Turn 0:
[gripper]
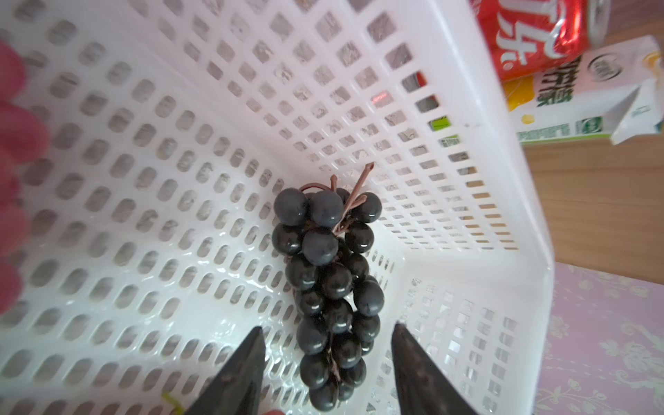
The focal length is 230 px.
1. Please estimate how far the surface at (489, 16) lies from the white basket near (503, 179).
0.131 m
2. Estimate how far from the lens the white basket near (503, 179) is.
0.105 m
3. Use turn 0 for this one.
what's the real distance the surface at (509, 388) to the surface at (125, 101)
0.270 m
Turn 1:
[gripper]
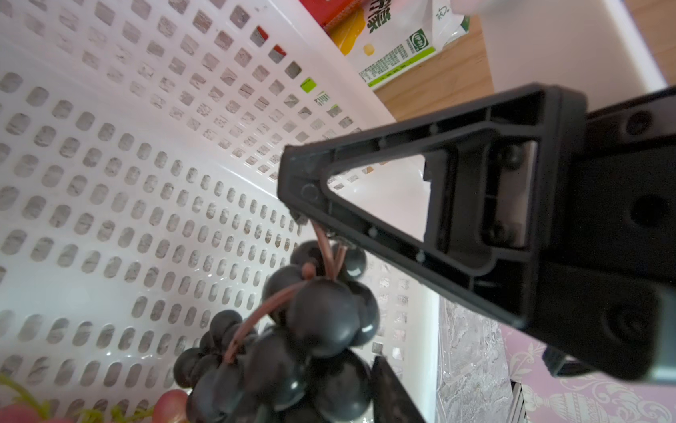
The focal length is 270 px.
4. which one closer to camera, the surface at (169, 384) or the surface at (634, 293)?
The surface at (634, 293)
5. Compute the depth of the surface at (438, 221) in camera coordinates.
0.099 m
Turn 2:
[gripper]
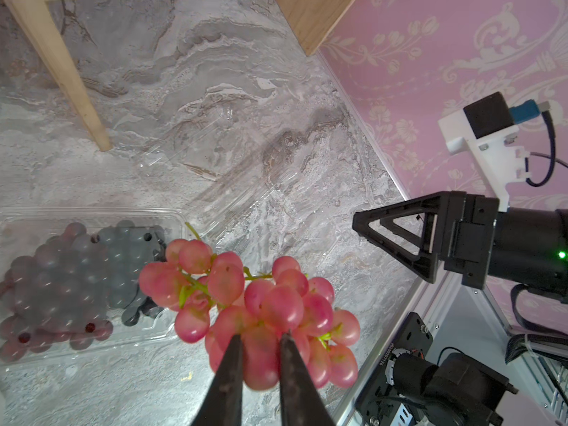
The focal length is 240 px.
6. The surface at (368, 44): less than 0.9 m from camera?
Yep
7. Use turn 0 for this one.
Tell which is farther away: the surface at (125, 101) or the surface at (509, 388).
The surface at (509, 388)
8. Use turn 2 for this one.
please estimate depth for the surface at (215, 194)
0.343 m
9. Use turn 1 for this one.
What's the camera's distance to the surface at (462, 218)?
0.091 m
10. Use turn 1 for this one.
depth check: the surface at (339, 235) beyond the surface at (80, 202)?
Nope
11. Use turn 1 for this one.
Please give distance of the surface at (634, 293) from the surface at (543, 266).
0.017 m
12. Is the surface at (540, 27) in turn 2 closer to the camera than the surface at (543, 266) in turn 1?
Nope
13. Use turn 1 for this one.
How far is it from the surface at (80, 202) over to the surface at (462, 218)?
0.178 m
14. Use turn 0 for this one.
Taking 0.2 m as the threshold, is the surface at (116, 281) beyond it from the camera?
Nope
